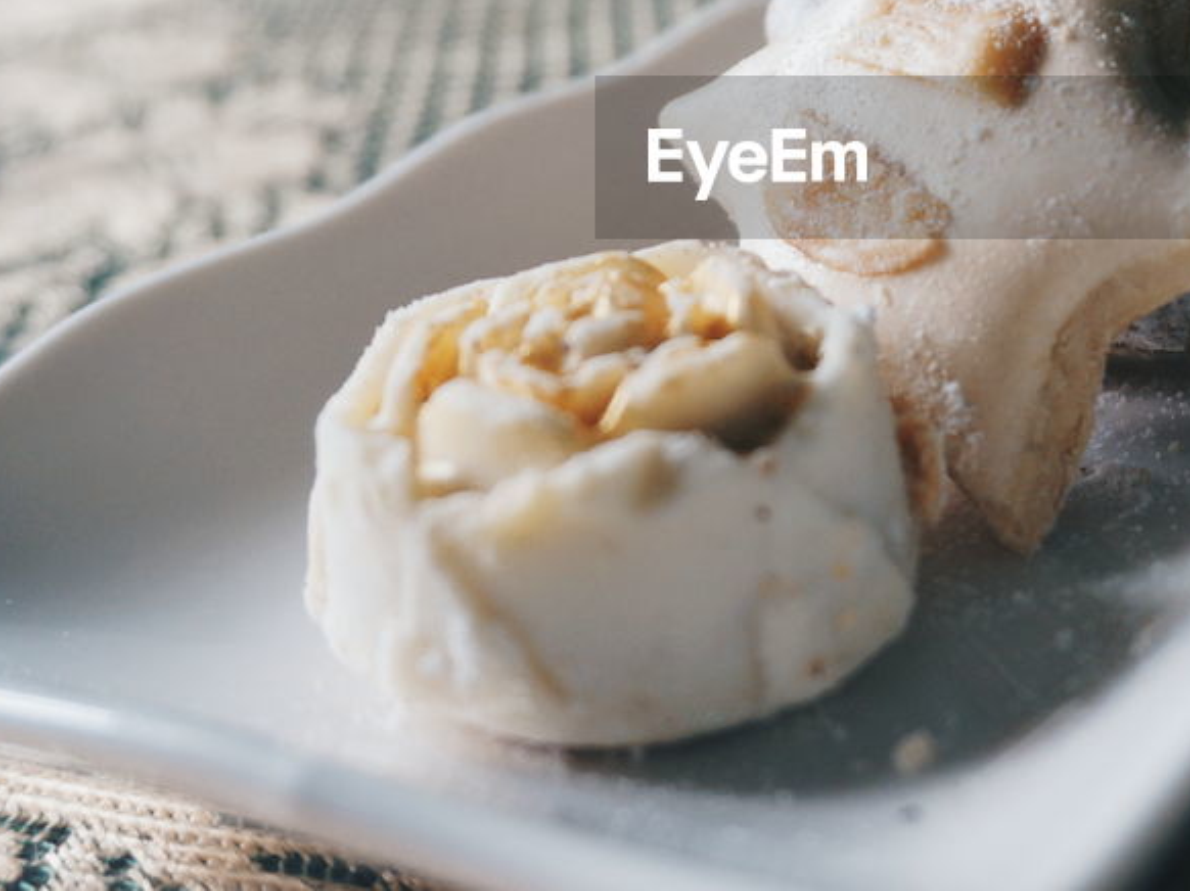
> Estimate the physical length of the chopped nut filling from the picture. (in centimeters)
2.6 cm.
